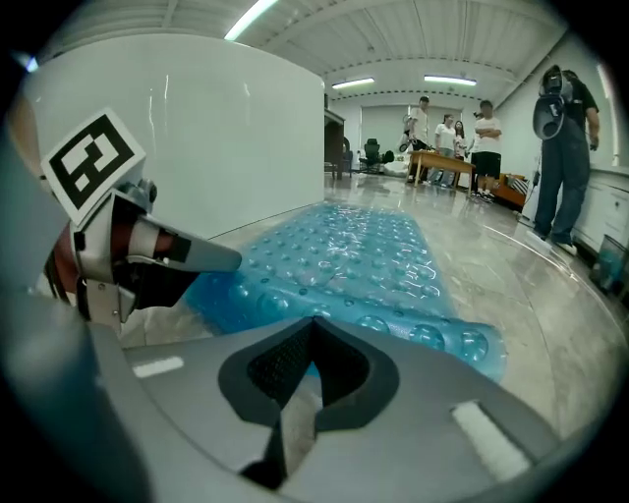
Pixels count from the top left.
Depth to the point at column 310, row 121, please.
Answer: 19.5 inches.
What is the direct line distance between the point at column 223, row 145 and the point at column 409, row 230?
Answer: 22.0 inches.
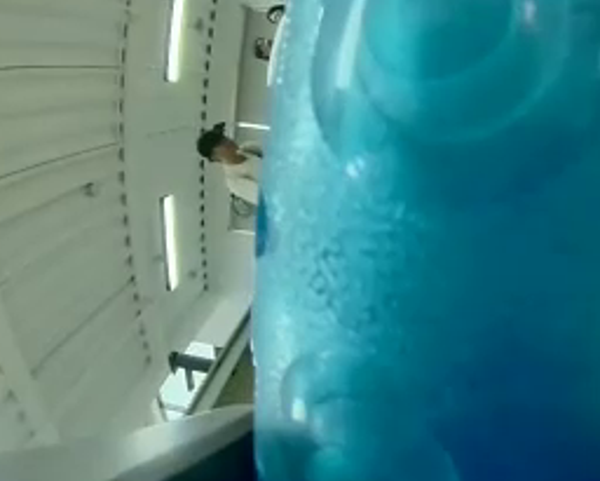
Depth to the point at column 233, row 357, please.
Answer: 51.3 inches.
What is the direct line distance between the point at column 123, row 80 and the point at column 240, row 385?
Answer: 133.5 inches.
